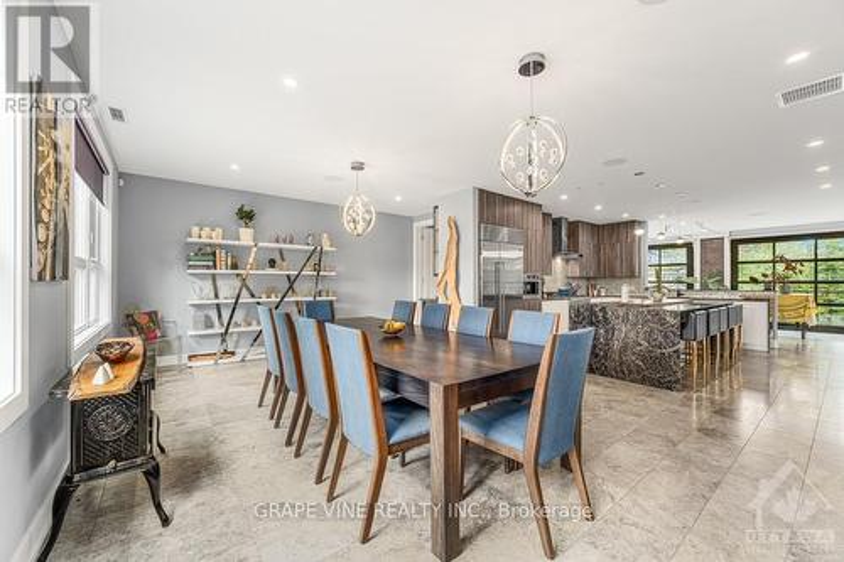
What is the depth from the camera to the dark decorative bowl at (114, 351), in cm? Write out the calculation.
Edge pixels: (95, 348), (133, 348)
Physical size across the line of sight ≈ 20.8 cm
Size in the image = 133 - 95 = 38 px
Focal length ≈ 360 px
Distance from the camera = focal length * physical size / size in the image = 360 * 20.8 / 38 = 197.1 cm
